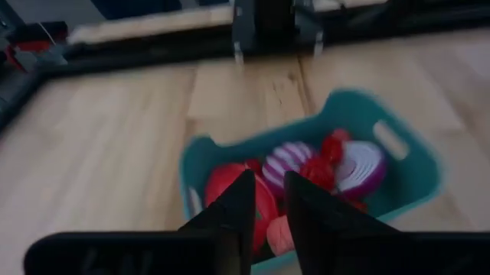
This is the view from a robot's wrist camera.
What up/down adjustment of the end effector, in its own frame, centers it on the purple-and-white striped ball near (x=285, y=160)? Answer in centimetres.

Down 2.0 cm

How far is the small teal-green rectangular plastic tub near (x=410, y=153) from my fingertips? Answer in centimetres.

Roughly 11.2 cm

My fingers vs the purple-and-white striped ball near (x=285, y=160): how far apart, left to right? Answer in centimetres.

Right 1.8 cm

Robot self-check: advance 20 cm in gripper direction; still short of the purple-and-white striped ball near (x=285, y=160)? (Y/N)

N

